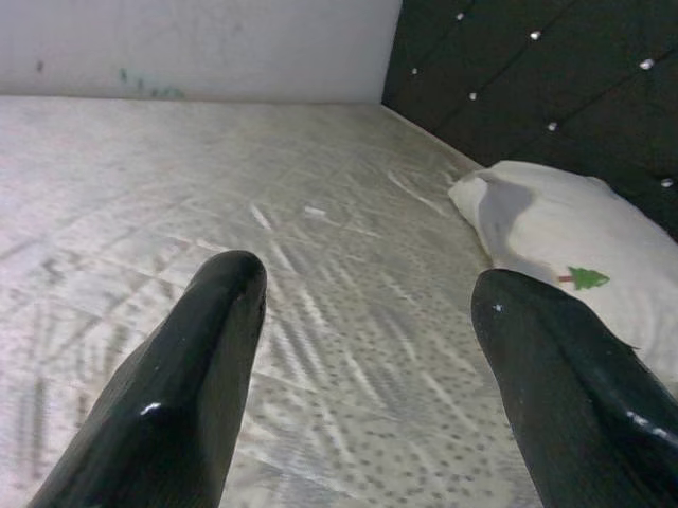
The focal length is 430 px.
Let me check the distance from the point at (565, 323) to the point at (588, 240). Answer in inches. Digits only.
24.6

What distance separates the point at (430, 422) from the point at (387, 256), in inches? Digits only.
13.0

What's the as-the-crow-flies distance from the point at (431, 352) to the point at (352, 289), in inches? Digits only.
6.2

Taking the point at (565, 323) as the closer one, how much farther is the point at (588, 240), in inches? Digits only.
21.3

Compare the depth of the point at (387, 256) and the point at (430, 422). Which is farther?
point at (387, 256)

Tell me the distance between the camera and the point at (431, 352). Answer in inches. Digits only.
23.2

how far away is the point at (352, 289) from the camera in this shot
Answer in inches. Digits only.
26.4

